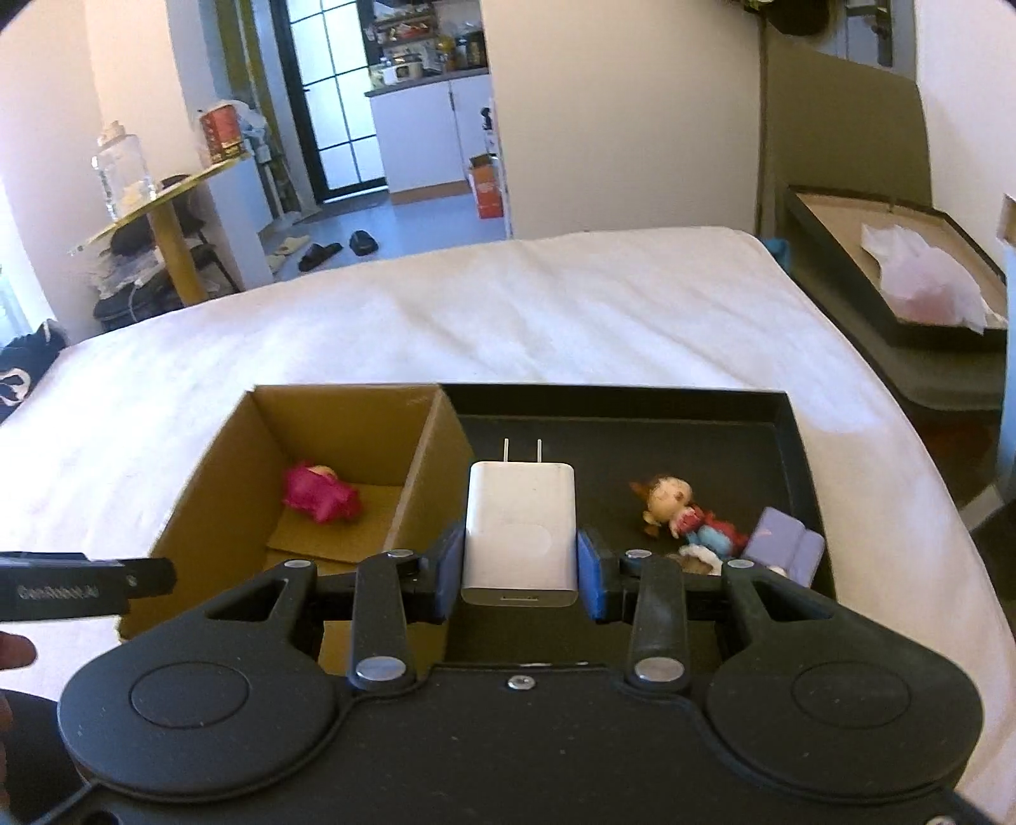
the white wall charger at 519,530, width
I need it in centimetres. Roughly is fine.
3
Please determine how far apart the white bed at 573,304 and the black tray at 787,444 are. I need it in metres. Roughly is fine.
0.30
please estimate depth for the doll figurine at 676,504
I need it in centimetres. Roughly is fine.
28
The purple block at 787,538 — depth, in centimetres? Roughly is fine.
24
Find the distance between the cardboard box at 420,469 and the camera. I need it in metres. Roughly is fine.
0.23
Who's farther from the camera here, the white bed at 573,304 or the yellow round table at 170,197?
yellow round table
